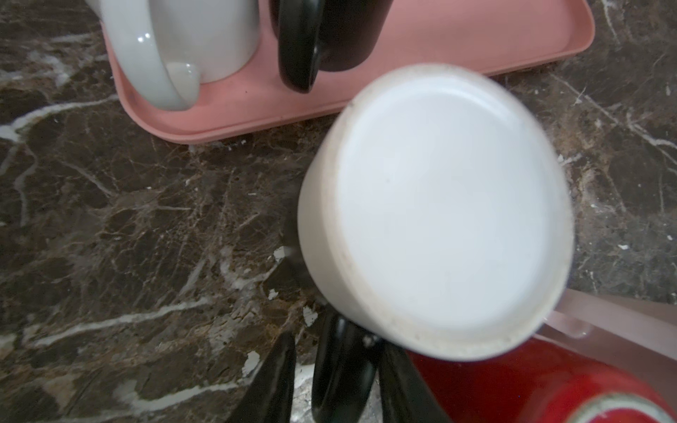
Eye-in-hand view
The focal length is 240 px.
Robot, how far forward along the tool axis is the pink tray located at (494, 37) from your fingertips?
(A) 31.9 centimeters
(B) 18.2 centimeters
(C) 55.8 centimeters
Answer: B
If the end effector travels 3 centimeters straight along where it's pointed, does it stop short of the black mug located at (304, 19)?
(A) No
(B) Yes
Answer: B
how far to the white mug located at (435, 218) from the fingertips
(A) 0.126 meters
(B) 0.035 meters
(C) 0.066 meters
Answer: C
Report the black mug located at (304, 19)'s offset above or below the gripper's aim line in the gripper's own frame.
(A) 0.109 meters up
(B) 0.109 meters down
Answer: A
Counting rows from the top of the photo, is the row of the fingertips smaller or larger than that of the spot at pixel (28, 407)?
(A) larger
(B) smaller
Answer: B
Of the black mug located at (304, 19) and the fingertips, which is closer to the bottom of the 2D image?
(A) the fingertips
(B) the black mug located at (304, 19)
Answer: A
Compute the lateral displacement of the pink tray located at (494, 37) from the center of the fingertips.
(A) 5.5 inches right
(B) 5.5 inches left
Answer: A
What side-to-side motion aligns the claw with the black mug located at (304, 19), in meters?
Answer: 0.011 meters left
